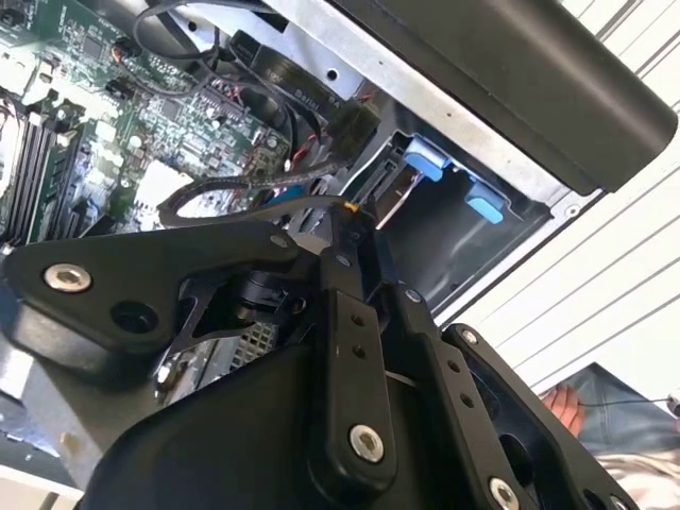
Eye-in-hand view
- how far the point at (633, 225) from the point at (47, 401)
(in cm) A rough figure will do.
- 40 cm
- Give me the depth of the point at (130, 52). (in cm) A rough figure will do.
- 27 cm
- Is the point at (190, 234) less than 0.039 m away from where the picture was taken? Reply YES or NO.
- NO
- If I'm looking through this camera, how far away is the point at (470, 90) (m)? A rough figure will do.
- 0.13 m
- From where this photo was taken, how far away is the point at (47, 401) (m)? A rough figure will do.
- 0.06 m
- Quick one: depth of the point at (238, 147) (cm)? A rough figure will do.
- 31 cm
